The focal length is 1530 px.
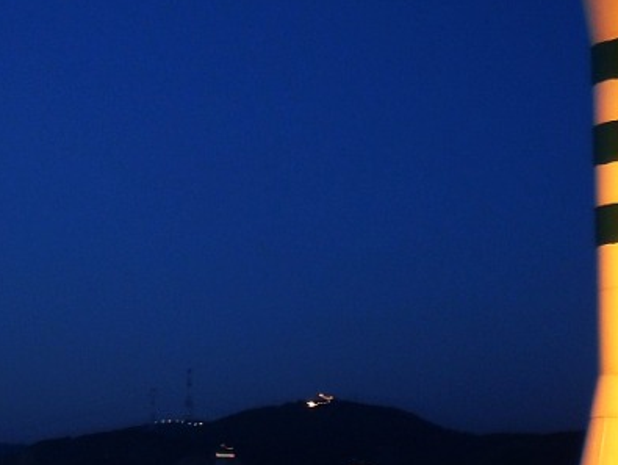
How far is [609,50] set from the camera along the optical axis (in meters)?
16.2

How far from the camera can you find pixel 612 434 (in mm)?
15957

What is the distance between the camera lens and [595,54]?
53.7ft

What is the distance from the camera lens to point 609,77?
16168 mm

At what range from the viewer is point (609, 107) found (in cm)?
1609

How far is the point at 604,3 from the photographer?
16.3m

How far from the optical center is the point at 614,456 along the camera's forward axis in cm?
1588
